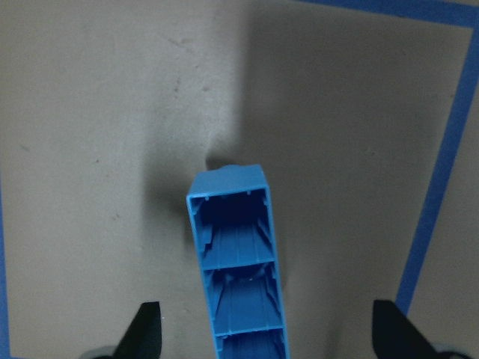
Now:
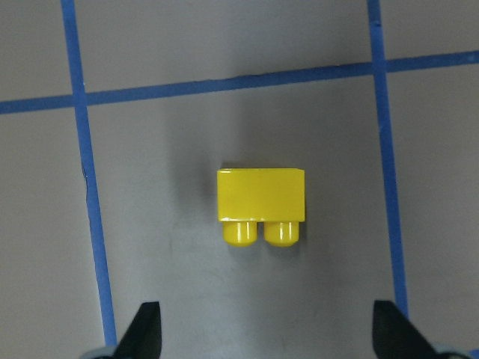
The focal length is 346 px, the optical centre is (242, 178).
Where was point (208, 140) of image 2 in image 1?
out of view
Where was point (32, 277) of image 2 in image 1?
out of view
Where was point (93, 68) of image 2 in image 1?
out of view
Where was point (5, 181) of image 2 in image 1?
out of view
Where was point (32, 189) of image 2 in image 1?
out of view
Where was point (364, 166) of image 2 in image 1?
out of view
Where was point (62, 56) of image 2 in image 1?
out of view
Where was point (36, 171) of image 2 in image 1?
out of view
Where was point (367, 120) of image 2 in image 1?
out of view
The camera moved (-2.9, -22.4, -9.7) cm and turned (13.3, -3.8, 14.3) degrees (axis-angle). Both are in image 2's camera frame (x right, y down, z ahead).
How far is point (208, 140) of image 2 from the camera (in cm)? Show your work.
In image 1: out of view, so can't triangulate
Depth by eye ≈ 26.5 cm
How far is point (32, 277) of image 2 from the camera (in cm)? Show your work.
In image 1: out of view, so can't triangulate
Depth by eye ≈ 27.4 cm
